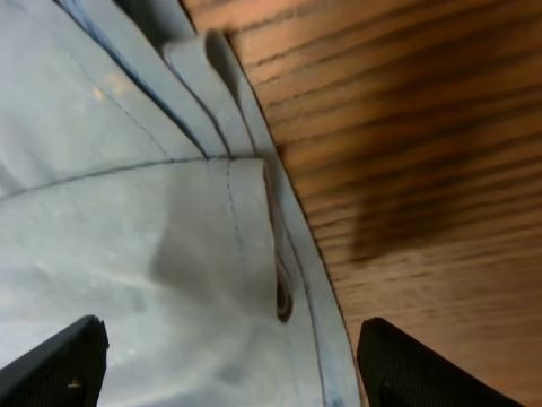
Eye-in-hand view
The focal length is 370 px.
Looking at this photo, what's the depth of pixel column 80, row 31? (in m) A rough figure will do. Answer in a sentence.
Pixel column 80, row 31 appears at a camera distance of 0.09 metres.

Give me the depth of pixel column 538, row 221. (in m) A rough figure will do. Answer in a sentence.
The estimated depth of pixel column 538, row 221 from the camera is 0.10 metres.

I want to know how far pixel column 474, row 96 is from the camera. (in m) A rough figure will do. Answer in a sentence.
In camera coordinates, pixel column 474, row 96 has a depth of 0.09 metres.

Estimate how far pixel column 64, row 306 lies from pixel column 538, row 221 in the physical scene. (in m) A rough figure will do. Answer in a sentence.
The Euclidean distance from pixel column 538, row 221 to pixel column 64, row 306 measures 0.16 metres.

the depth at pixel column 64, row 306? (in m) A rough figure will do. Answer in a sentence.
In camera coordinates, pixel column 64, row 306 has a depth of 0.14 metres.

